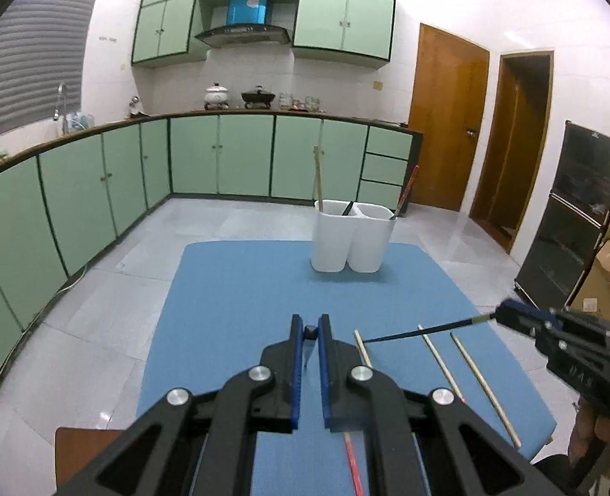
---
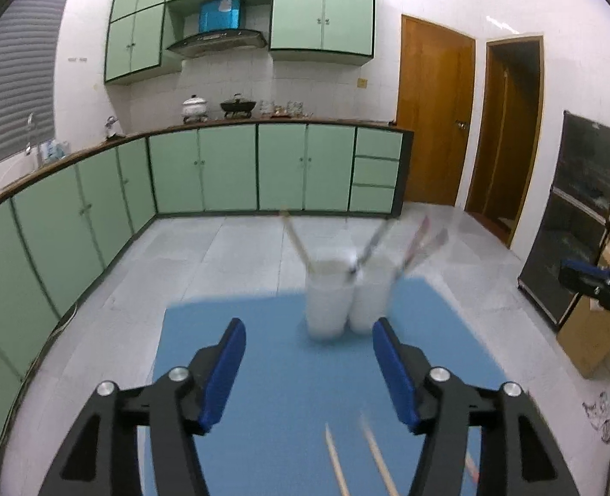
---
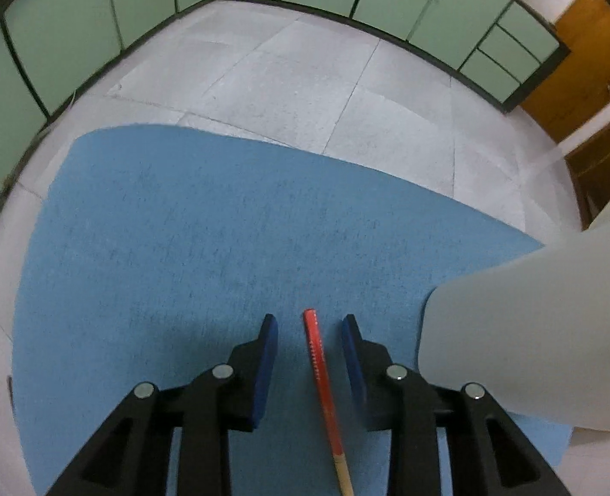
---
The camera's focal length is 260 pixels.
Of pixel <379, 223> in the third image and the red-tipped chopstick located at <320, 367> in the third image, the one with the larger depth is pixel <379, 223> in the third image.
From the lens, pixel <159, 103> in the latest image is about 0.8 metres away.
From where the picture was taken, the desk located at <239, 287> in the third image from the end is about 0.5 metres away.
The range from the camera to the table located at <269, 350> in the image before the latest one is 0.4 metres.
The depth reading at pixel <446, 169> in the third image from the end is 2.6 metres.
